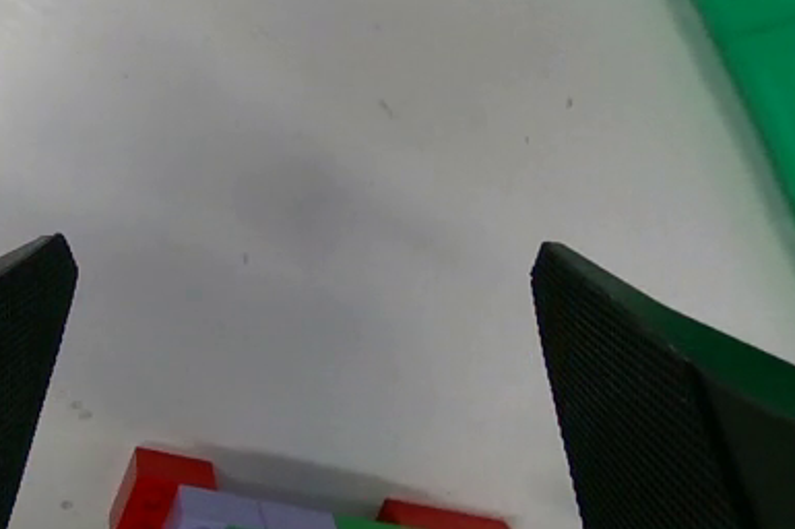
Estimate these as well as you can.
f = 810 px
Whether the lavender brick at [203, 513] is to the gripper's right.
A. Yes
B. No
B. No
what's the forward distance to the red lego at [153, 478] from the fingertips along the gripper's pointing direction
0.6 inches.
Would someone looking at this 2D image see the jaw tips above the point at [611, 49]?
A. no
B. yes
A. no
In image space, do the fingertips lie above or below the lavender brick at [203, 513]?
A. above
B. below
A. above
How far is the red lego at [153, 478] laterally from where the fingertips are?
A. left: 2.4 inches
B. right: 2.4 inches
A. left: 2.4 inches
